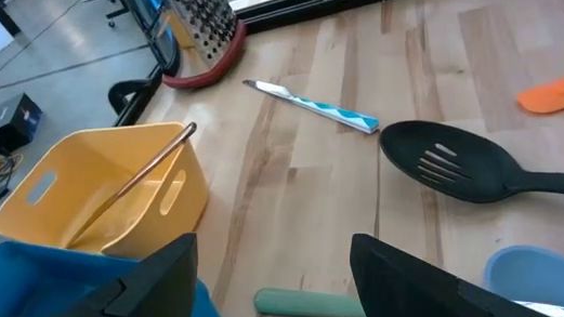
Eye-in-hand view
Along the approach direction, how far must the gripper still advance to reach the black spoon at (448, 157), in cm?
17.9 cm.
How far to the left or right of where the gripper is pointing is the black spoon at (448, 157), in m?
0.156 m right.
